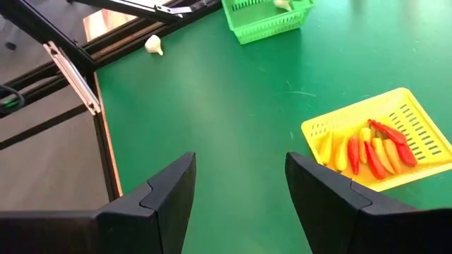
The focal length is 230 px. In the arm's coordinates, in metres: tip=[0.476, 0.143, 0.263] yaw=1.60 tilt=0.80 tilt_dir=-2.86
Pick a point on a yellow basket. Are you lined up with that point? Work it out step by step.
Yellow basket: at (393, 108)
Where the gripper would land, going straight down: (275, 206)
Offset right in the picture: about 0.181 m
Offset up in the picture: about 0.131 m
Picture right, in the arm's axes = (cos(yaw), sin(yaw)) = (cos(1.60), sin(1.60)) = (-0.029, 1.000)
Picture up, in the arm's axes = (-sin(yaw), cos(yaw)) = (-1.000, -0.029)
Move = offset right * picture right + offset up * picture up = 0.181 * (-0.029, 1.000) + 0.131 * (-1.000, -0.029) = (-0.136, 0.177) m
Target = tip + move = (0.476, 0.143) + (-0.136, 0.177) = (0.340, 0.320) m
Distance to move = sqrt((-0.136)^2 + 0.177^2) = 0.223 m
Lined up (within 0.02 m)? 0.223 >= 0.02, so no
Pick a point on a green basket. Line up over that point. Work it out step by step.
Green basket: at (253, 29)
Where the gripper would land, going straight down: (275, 206)
Offset right in the picture: about -0.011 m
Offset up in the picture: about 0.307 m
Picture right, in the arm's axes = (cos(yaw), sin(yaw)) = (cos(1.60), sin(1.60)) = (-0.029, 1.000)
Picture up, in the arm's axes = (-sin(yaw), cos(yaw)) = (-1.000, -0.029)
Move = offset right * picture right + offset up * picture up = -0.011 * (-0.029, 1.000) + 0.307 * (-1.000, -0.029) = (-0.307, -0.020) m
Target = tip + move = (0.476, 0.143) + (-0.307, -0.020) = (0.169, 0.123) m
Distance to move = sqrt((-0.307)^2 + (-0.020)^2) = 0.308 m
Lined up before the move (within 0.02 m)? 0.308 >= 0.02, so no
